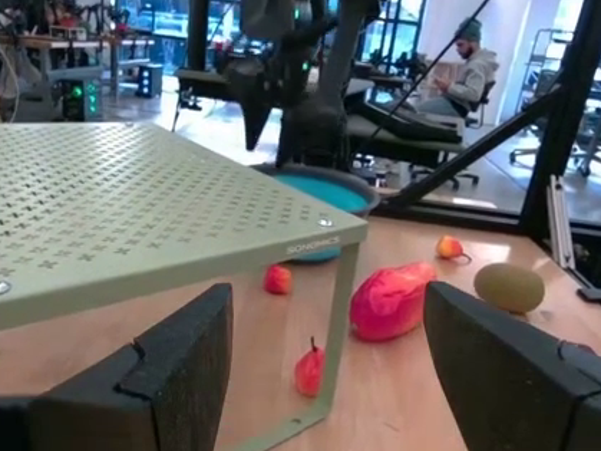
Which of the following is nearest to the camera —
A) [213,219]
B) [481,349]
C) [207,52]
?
[481,349]

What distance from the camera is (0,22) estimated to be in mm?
3911

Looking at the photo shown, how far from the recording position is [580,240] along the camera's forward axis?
77.2 centimetres

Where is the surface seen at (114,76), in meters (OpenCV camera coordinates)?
(-2.063, -1.640, 5.007)

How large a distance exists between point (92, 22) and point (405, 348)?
5453mm

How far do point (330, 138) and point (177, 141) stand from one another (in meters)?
0.337

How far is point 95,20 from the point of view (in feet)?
15.800

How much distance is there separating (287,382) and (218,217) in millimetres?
169

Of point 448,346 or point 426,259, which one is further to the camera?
point 426,259

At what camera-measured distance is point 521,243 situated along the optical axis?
74.0 cm

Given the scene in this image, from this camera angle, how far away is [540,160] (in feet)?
2.416

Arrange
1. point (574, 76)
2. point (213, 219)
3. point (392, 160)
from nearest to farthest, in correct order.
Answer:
point (213, 219) → point (574, 76) → point (392, 160)

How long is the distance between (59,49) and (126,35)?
715 mm

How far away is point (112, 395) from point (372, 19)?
79.0 cm

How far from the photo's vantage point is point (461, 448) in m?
0.329

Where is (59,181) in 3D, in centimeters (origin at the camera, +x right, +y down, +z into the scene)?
(-15.4, -2.8, 28.9)

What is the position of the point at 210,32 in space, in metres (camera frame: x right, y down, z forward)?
(-0.255, -0.542, 1.283)

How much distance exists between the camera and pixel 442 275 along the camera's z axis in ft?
1.946

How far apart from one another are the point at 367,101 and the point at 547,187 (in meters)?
0.758

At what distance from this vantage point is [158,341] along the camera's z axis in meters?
0.074

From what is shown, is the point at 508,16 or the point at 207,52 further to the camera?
the point at 508,16

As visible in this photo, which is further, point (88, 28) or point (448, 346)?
point (88, 28)

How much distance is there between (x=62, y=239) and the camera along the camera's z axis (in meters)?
0.213
